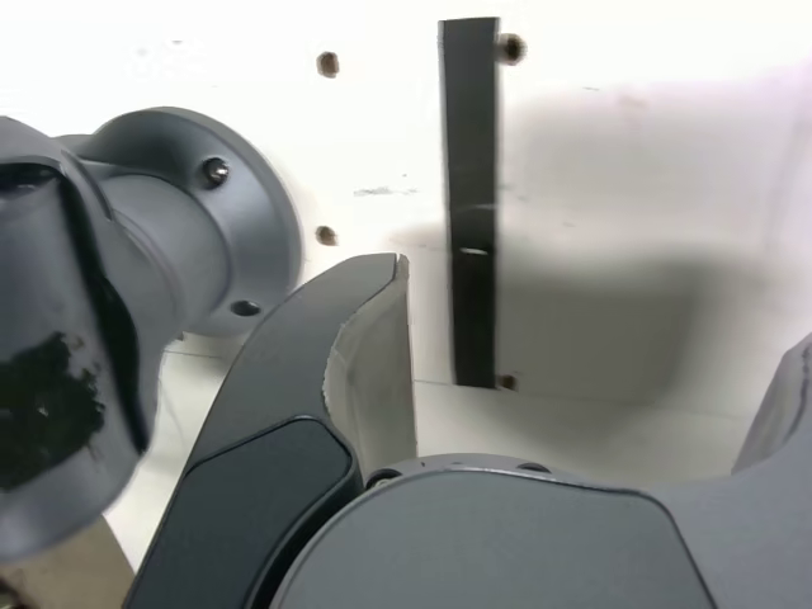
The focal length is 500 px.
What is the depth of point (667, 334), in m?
0.19
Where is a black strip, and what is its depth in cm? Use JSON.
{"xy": [472, 203], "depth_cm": 18.8}
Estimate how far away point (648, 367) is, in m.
0.20
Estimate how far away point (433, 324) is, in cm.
22.0
